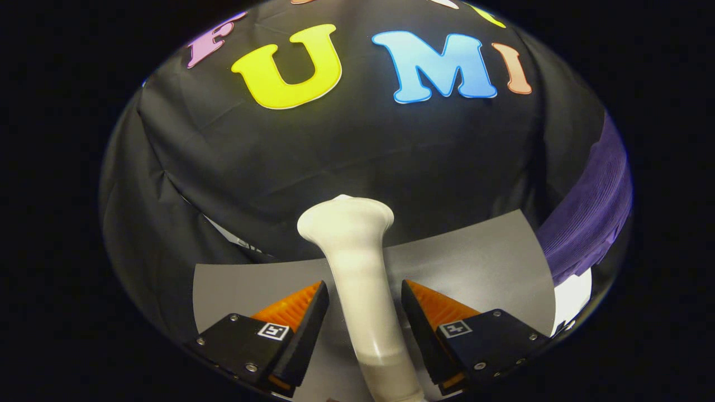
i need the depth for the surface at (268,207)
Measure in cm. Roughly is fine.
63
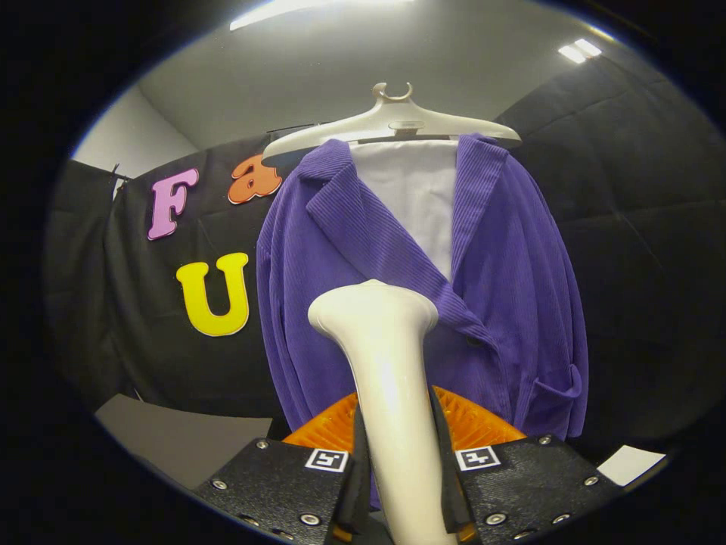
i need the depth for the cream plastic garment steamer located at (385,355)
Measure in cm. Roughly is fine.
13
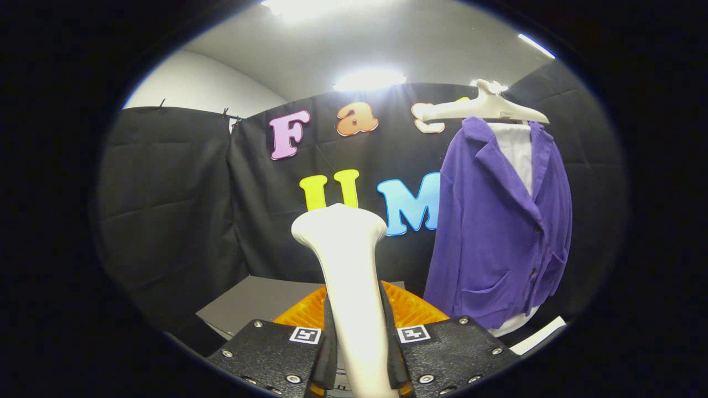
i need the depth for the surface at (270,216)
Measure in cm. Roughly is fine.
90
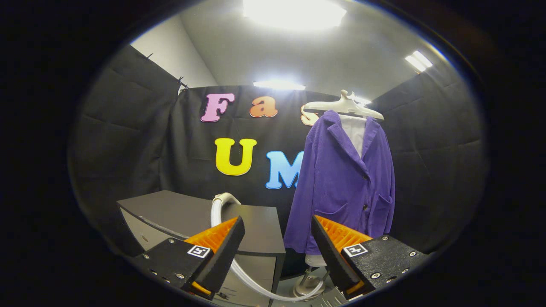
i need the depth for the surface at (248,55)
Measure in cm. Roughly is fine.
166
